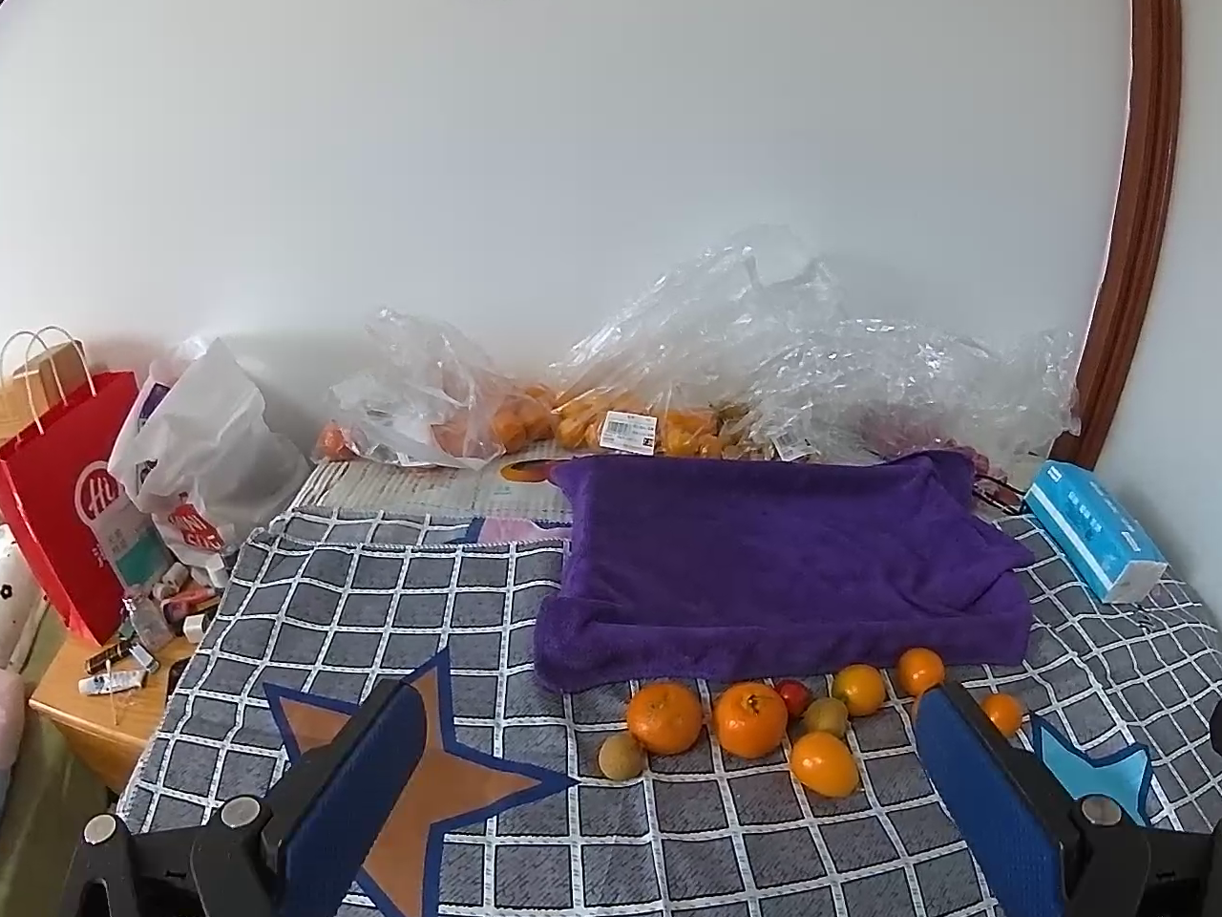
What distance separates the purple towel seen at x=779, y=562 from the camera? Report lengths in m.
0.458
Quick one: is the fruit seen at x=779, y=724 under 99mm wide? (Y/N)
Y.
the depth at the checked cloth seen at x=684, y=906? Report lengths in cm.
23.3
